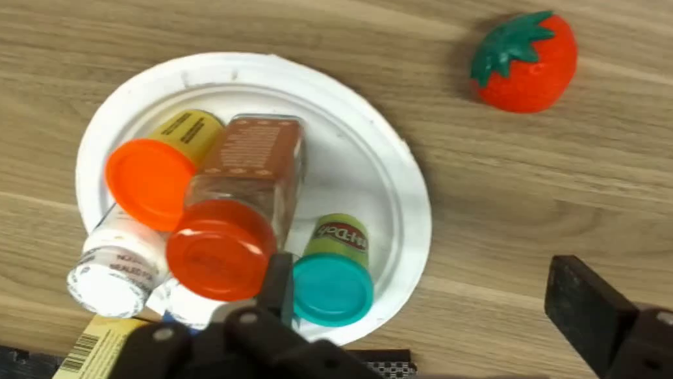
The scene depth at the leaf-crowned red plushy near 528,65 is 204 mm.
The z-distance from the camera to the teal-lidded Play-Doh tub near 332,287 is 262 mm.
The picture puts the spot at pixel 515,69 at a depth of 206 mm.
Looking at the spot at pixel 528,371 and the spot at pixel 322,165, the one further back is the spot at pixel 528,371.
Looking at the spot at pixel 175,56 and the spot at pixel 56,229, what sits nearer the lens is the spot at pixel 175,56.
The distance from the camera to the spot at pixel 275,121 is 257 mm.
